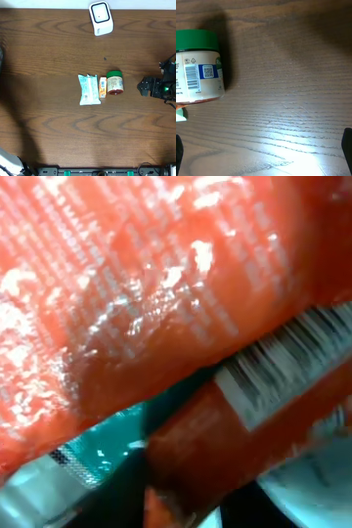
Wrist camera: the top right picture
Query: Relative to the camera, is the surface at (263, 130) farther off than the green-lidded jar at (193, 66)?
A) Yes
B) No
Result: A
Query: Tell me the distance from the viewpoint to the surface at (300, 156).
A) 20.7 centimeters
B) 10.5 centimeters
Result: A
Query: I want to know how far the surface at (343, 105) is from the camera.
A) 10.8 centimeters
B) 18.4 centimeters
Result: B
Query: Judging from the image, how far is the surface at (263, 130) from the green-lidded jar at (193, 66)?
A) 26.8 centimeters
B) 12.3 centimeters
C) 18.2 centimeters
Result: B
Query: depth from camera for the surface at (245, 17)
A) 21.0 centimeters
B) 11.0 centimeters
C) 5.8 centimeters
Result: A
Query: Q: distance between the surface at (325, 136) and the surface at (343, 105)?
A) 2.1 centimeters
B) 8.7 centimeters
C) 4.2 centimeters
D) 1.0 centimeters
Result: C
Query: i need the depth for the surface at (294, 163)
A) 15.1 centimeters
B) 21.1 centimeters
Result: B
